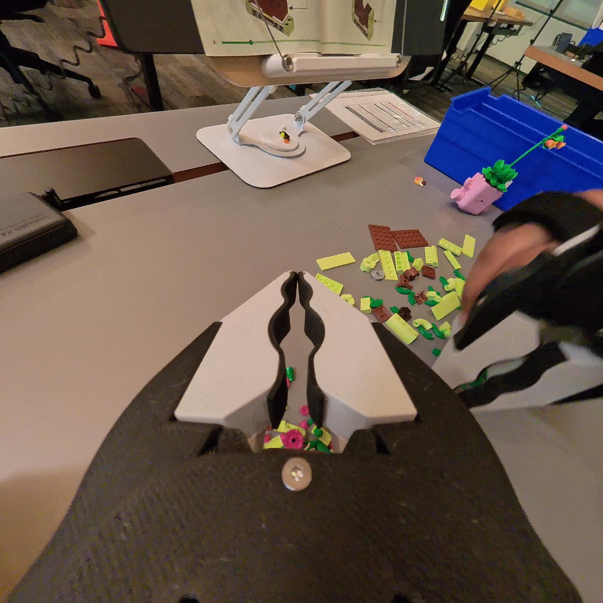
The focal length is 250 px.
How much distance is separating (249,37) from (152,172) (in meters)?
0.194

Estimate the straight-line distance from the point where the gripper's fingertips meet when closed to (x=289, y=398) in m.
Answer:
0.112

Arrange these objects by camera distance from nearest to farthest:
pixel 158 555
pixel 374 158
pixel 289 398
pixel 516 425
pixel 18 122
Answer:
pixel 158 555 → pixel 289 398 → pixel 516 425 → pixel 374 158 → pixel 18 122

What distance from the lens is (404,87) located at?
1905mm

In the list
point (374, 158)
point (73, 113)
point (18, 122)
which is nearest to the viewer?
point (374, 158)

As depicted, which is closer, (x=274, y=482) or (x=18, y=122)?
(x=274, y=482)

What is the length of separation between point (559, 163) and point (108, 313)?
61.4cm

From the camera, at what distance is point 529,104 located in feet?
11.996

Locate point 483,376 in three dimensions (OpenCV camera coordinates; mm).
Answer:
(175, 72, 243)

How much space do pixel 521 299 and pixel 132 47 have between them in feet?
0.959

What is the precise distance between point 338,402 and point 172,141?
0.448 meters

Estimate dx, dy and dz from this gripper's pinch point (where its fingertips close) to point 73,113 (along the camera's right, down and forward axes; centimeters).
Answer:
(-130.7, -106.6, 129.9)

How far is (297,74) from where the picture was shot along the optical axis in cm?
25.4

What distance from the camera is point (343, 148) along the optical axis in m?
0.461

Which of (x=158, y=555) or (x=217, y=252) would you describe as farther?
(x=217, y=252)

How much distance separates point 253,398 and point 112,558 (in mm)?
36

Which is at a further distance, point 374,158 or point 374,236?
point 374,158

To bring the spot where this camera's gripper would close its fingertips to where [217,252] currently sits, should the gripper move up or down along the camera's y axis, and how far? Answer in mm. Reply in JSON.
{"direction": "up", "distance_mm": 40}

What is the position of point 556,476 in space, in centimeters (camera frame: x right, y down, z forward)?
(22.3, 15.3, 22.1)

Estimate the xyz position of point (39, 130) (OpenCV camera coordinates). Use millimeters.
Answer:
(-337, -220, 326)

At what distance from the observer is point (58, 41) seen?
188.8cm

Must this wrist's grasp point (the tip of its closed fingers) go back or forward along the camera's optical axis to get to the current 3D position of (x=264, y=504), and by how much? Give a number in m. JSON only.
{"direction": "back", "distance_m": 0.107}

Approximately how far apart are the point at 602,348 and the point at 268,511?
18.1 centimetres

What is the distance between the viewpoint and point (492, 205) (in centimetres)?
47.0

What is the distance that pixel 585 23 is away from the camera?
12.577 ft

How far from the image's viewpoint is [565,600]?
0.039m

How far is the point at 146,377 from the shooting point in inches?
7.79
